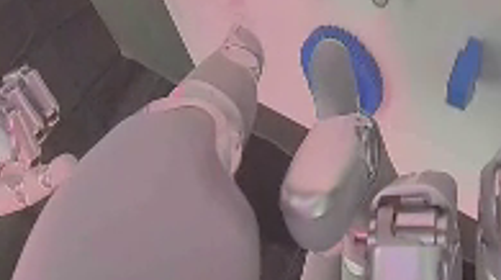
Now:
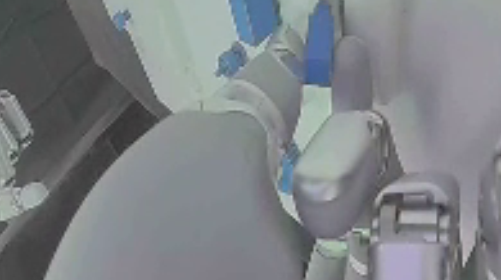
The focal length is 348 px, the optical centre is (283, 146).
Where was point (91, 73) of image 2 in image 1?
[119, 71]
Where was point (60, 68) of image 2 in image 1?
[86, 75]
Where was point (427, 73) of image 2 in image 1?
out of view
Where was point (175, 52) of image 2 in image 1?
out of view
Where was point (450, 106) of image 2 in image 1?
out of view
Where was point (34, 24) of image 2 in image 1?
[56, 34]
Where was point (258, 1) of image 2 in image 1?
out of view
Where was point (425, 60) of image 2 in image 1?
out of view
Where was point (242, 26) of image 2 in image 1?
out of view
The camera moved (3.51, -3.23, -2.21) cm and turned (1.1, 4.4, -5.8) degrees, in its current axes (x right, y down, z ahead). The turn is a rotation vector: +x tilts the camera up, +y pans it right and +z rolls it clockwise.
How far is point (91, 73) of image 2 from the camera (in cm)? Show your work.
Same point in image 1: (119, 71)
Lens distortion: too large to triangulate
Depth ≈ 124.9 cm
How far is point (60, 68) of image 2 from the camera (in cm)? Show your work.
Same point in image 1: (86, 75)
Lens distortion: too large to triangulate
Depth ≈ 112.0 cm
